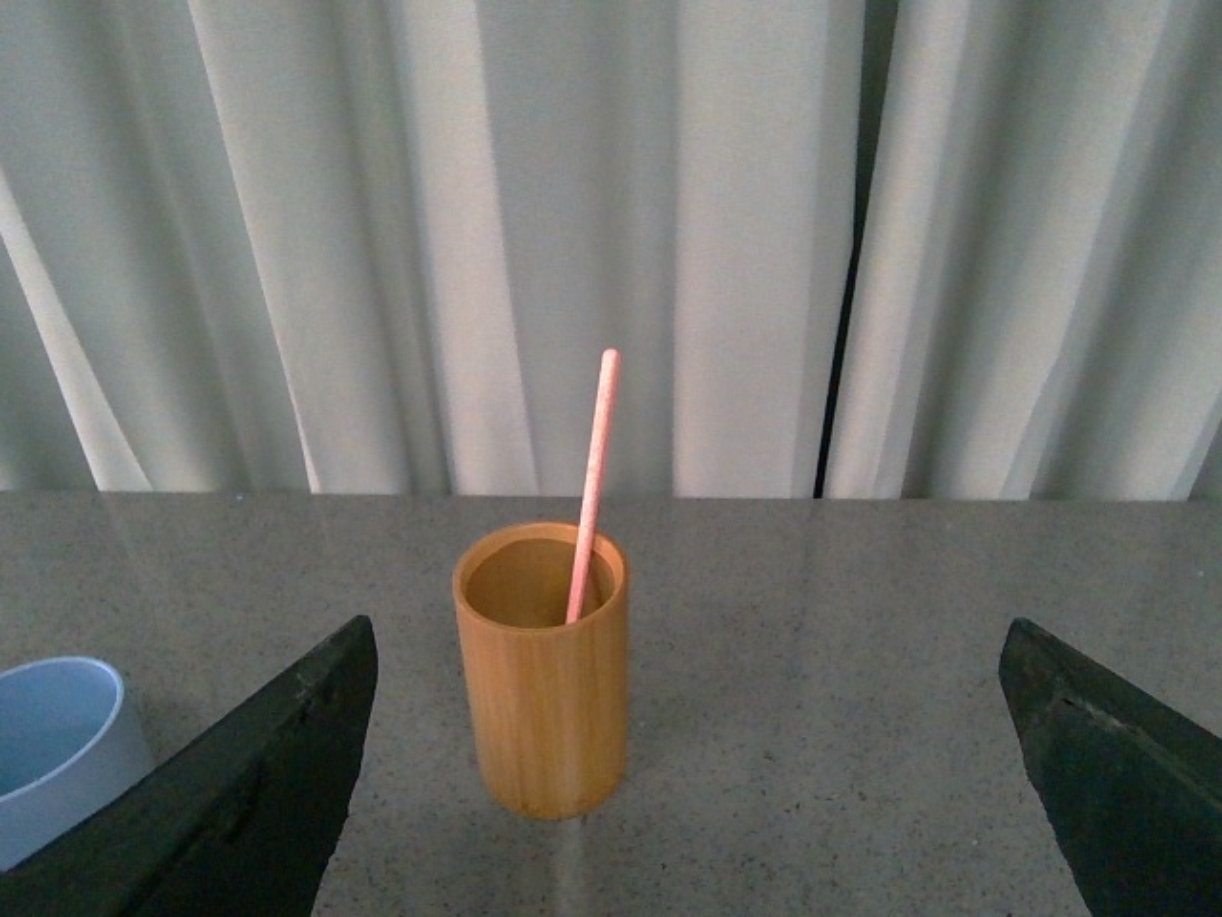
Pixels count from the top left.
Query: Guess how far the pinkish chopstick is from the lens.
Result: 369 mm
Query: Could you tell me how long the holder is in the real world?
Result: 145 mm
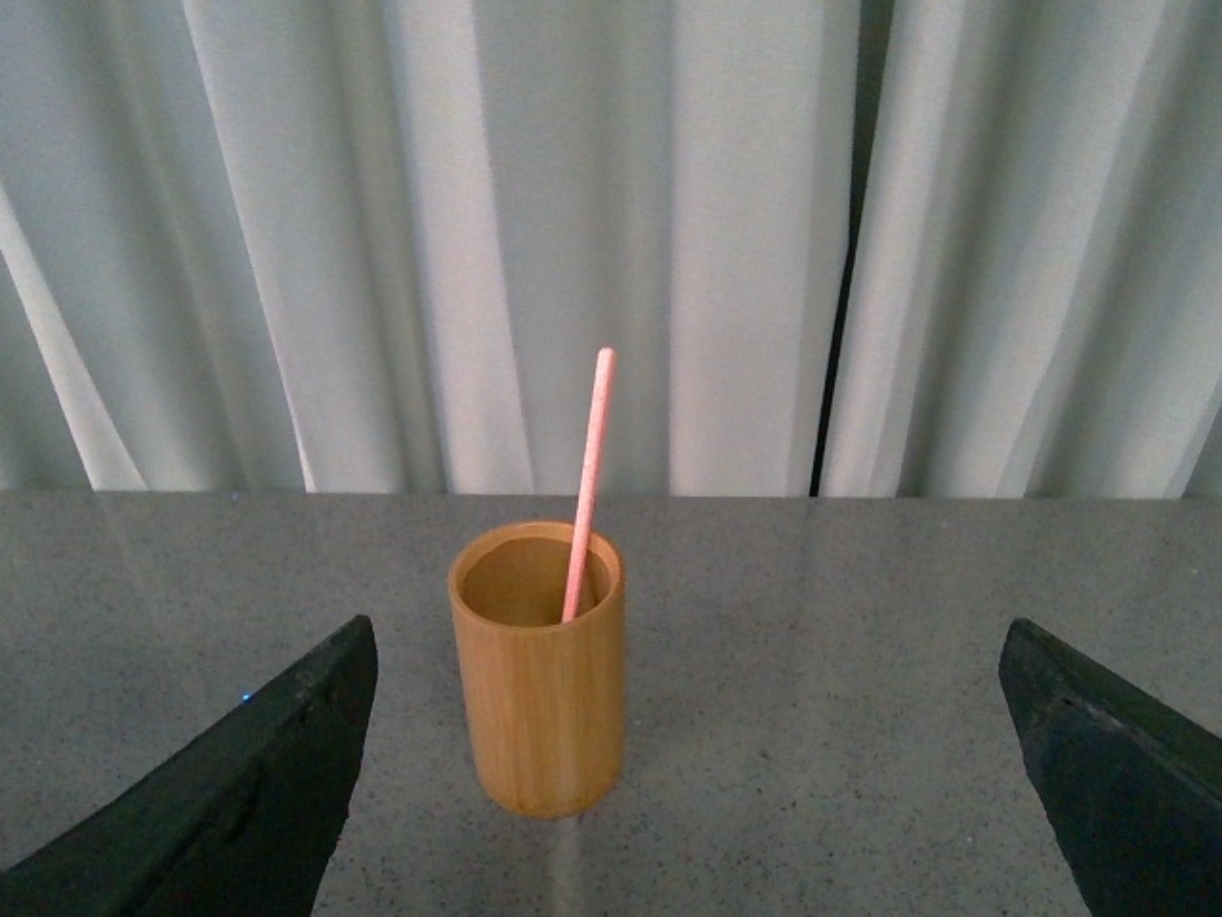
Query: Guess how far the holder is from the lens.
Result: 329 mm
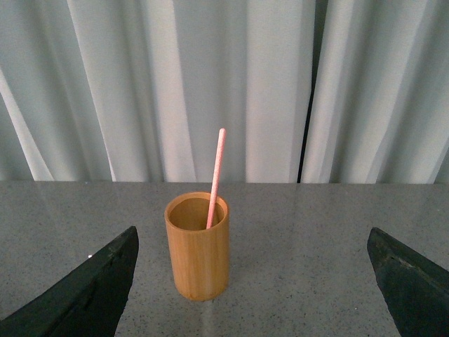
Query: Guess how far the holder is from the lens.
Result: 329 mm
